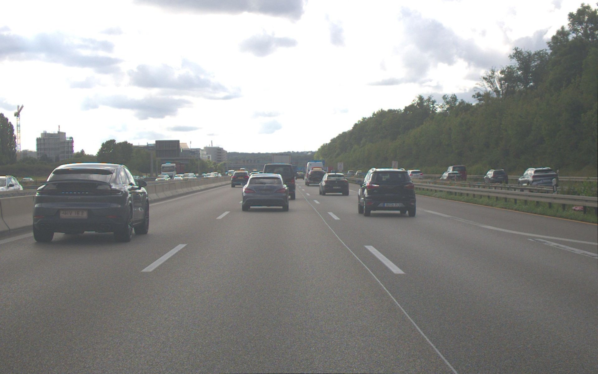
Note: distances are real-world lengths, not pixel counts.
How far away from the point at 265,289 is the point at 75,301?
260 centimetres

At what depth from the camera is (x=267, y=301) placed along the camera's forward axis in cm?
1241

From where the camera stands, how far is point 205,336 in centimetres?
972

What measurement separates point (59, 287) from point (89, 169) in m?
7.23

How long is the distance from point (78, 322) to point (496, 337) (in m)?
4.04

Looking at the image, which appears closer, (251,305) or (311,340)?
(311,340)

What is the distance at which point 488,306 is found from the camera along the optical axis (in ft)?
39.5

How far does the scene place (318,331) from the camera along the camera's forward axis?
33.0 ft

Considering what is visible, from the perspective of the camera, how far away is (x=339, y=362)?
27.5 feet

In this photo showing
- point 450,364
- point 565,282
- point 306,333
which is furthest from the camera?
point 565,282

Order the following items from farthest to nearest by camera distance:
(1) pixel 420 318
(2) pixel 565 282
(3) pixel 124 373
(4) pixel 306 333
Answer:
(2) pixel 565 282 → (1) pixel 420 318 → (4) pixel 306 333 → (3) pixel 124 373

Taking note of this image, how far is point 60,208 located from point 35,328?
10.0 metres

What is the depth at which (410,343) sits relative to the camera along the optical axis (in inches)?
370

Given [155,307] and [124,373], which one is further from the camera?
[155,307]

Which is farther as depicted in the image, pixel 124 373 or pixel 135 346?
pixel 135 346

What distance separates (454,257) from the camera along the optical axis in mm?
18834

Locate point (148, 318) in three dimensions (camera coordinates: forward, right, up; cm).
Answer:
(1096, -152, -138)

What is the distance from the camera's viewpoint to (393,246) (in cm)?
2139

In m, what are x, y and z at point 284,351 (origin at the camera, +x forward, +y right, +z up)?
(8.89, -0.10, -1.39)

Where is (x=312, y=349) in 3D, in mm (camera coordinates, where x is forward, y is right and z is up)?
(9018, 132, -1399)

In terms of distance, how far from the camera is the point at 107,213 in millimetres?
20080

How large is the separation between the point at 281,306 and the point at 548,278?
500 centimetres

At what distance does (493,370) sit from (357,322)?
2.64 m
